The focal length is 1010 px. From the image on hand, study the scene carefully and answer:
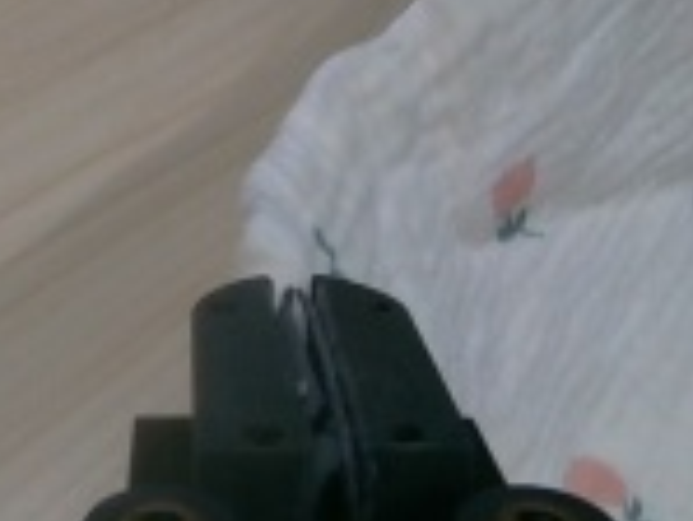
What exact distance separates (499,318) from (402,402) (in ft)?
0.534

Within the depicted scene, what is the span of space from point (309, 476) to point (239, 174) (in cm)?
21.1

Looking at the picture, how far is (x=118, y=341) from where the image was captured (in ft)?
0.756

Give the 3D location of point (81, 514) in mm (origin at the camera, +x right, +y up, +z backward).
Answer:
(-54, -51, -198)

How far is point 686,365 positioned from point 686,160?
60 millimetres

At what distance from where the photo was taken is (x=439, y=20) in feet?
0.717

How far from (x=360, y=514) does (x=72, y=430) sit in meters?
0.144

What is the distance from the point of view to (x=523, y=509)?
0.075 meters

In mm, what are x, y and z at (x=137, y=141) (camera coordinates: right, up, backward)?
(-60, 33, -282)

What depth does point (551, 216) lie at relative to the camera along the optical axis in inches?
10.57

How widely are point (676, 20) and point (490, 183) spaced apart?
0.242 ft

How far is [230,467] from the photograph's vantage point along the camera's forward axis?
79mm

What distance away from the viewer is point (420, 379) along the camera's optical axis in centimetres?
9.1

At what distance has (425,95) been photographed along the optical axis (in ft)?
0.714

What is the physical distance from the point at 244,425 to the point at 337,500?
0.036 feet

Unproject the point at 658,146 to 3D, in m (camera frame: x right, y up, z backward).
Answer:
(0.082, 0.030, -0.289)

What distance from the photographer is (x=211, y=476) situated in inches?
3.10

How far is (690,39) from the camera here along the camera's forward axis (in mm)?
282
